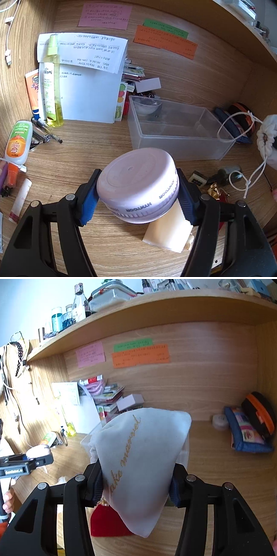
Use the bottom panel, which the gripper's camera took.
Q1. Give me the depth of the pouch at column 140, row 464. Tell me briefly.
A1. 87 mm from the camera.

Q2. Give me the depth of pixel column 46, row 516. Tell me briefly.
A2. 40 mm from the camera.

Q3. Give me the depth of pixel column 200, row 389. Tell me briefly.
A3. 400 mm from the camera.

Q4. Give me the depth of pixel column 183, row 463. Tell me briefly.
A4. 235 mm from the camera.

Q5. Give me the depth of pixel column 105, row 400. Tell me briefly.
A5. 411 mm from the camera.

Q6. Give me the depth of pixel column 78, row 479. Tell me briefly.
A6. 71 mm from the camera.

